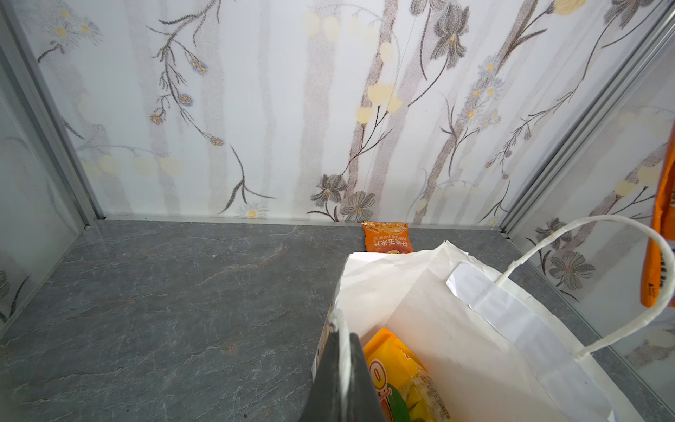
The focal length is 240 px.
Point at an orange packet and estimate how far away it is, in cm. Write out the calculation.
Position in the image: (387, 239)
Edge pixels: (365, 237), (408, 238)
Size in the image = √((408 - 365)² + (238 - 237)²) = 43 px
Physical size ≈ 11.4 cm
Distance from the camera = focal length × physical size / size in the image = 240 × 11.4 / 43 = 63.6 cm
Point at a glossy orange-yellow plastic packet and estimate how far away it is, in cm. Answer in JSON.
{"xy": [411, 402], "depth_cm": 27.8}
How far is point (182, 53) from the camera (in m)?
0.390
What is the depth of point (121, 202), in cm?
50.3
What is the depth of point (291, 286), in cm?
46.8
